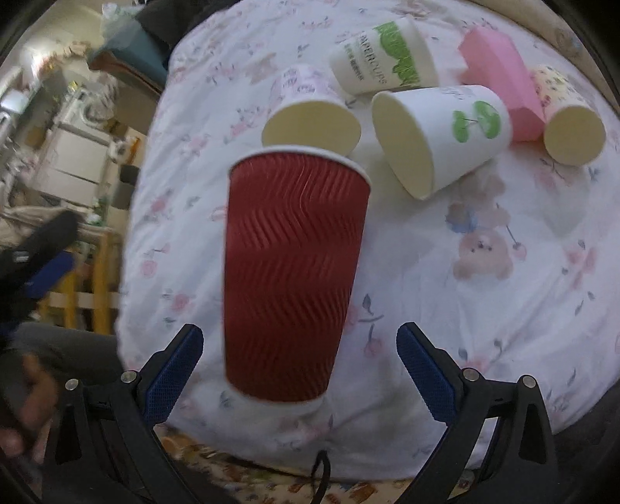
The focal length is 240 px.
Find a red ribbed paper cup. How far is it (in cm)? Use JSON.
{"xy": [298, 203], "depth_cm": 10.1}
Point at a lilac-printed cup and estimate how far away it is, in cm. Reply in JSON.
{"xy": [309, 113], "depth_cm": 13.0}
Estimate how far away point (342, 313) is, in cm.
11.7
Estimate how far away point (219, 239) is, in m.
0.20
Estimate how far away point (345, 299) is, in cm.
11.8
